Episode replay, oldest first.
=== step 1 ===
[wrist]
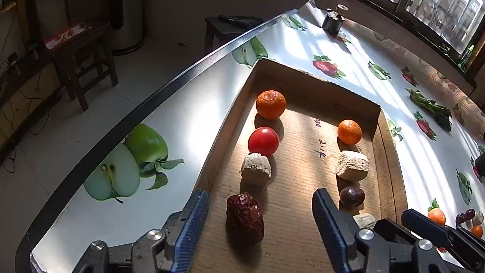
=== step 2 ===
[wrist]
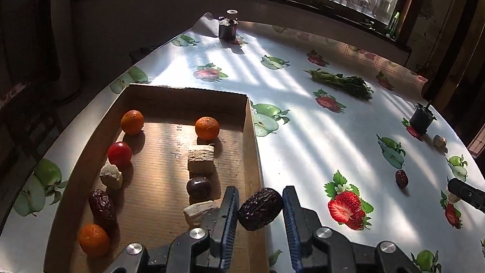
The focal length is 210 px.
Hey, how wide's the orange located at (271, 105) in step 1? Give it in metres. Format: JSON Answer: {"answer_m": 0.035}
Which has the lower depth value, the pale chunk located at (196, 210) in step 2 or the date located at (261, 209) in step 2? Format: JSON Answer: {"answer": "date"}
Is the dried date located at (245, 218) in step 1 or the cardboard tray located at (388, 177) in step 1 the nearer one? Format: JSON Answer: {"answer": "dried date"}
